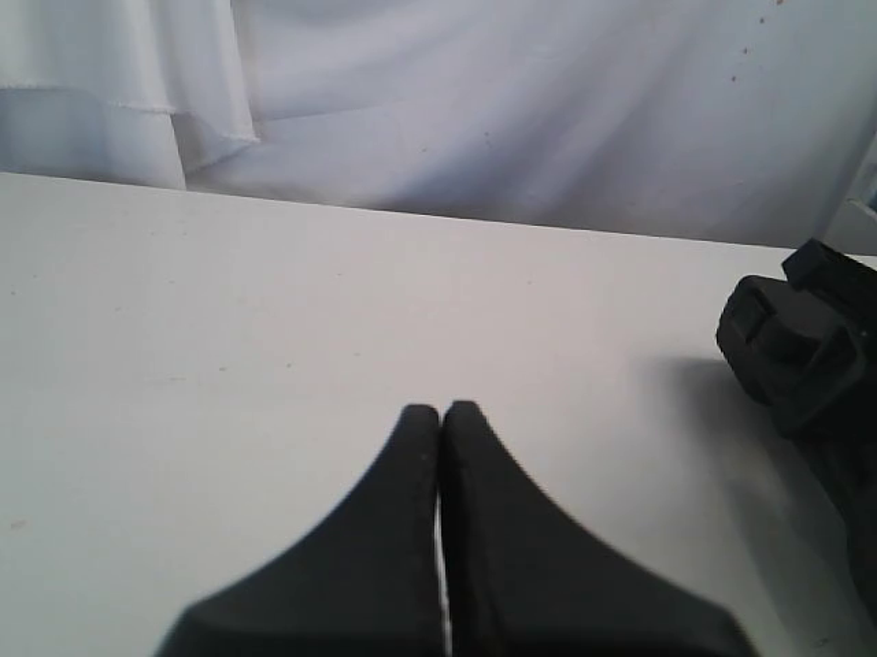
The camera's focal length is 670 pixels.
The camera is 28.0 cm above the table.
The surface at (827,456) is 4.4 cm above the table.
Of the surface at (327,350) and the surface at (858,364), the surface at (327,350) is lower.
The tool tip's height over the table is 19.2 cm.
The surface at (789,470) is 0.0 cm above the table.
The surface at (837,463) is 4.9 cm above the table.
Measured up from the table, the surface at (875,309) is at 12.7 cm.
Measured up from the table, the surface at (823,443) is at 4.8 cm.
